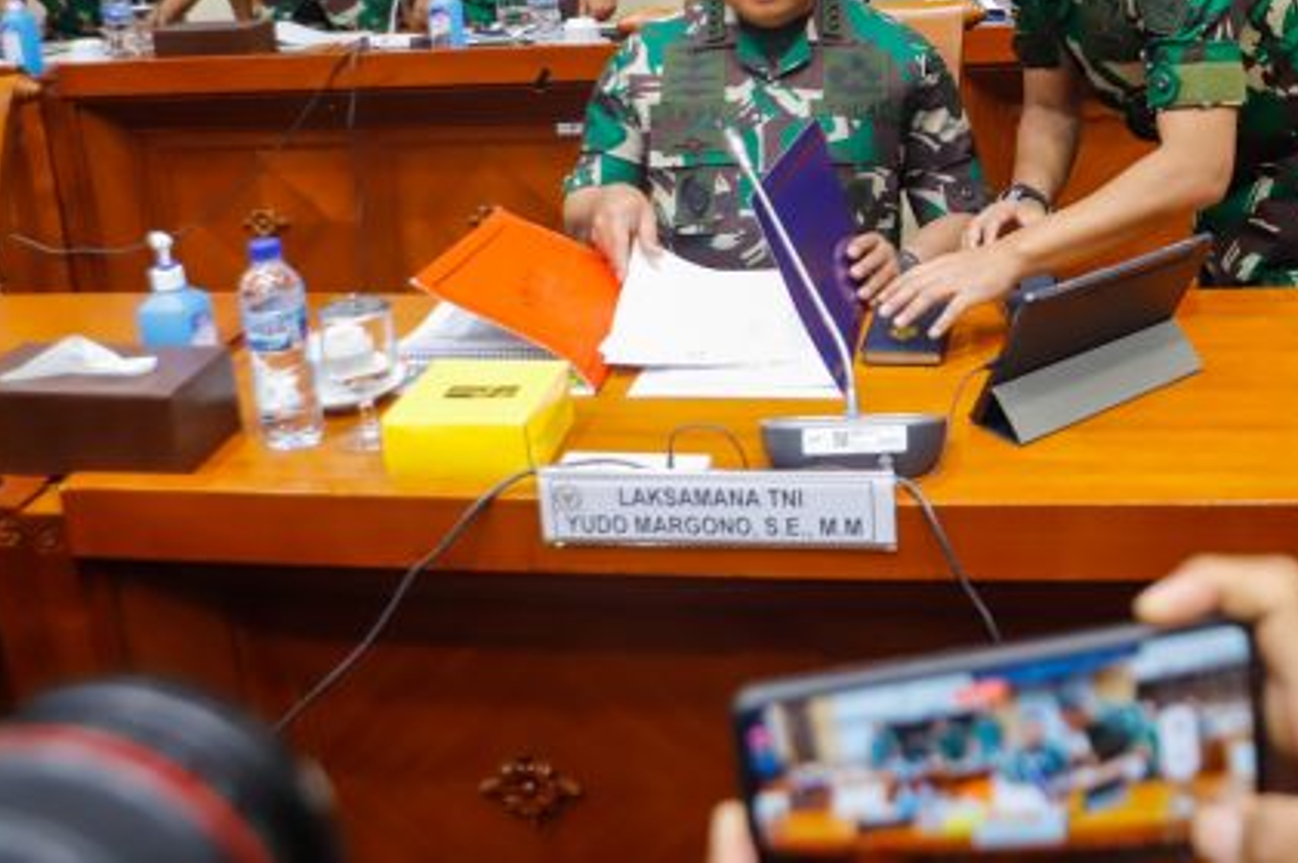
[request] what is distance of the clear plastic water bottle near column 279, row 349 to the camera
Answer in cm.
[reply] Roughly 232.6 centimeters from the viewpoint.
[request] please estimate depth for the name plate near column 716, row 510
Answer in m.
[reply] I'd say 2.084 meters.
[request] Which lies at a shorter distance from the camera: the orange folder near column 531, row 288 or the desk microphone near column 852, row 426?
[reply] It's the desk microphone.
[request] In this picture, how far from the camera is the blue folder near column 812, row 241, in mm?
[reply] The blue folder near column 812, row 241 sits about 2276 millimeters away.
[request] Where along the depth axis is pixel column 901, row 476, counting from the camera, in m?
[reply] Somewhere near 2.136 meters.
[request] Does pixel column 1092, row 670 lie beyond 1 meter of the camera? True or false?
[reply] true
